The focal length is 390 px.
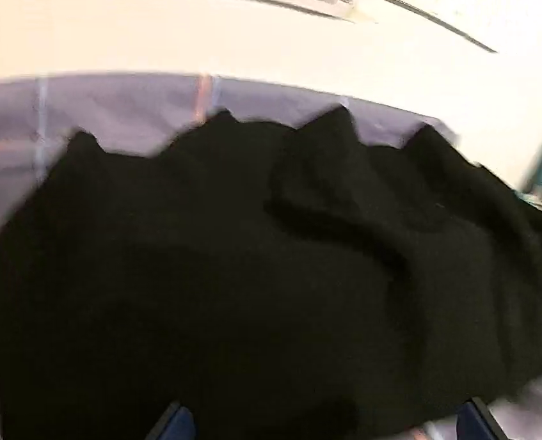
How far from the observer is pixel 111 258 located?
15.1 cm

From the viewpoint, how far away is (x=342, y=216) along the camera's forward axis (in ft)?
0.64

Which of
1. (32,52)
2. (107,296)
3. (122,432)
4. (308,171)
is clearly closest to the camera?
(122,432)

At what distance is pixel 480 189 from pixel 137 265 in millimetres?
243

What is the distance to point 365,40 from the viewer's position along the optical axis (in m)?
0.42

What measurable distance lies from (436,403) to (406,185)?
0.515 feet

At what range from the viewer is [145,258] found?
151mm

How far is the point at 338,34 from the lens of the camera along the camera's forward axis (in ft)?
1.34

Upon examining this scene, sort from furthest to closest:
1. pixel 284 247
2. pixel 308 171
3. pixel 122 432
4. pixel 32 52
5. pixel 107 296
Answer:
1. pixel 32 52
2. pixel 308 171
3. pixel 284 247
4. pixel 107 296
5. pixel 122 432

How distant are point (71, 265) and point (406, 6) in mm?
449

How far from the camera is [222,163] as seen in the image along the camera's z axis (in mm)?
234

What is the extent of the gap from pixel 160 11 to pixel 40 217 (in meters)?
0.24

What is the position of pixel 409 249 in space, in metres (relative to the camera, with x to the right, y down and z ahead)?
(0.066, 0.013, 0.179)

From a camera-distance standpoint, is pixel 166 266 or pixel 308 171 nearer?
pixel 166 266

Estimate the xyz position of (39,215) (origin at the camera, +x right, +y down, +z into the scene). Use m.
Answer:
(-0.118, -0.008, 0.176)

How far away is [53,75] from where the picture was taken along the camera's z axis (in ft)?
0.98

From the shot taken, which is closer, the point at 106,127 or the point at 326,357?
the point at 326,357

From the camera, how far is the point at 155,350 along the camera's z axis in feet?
0.43

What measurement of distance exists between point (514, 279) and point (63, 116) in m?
0.38

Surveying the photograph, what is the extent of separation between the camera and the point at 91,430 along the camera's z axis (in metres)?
0.11

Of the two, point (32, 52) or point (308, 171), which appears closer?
point (308, 171)

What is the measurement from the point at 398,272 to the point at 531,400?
14.4cm

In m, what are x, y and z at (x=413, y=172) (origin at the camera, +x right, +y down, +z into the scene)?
(0.107, -0.039, 0.286)
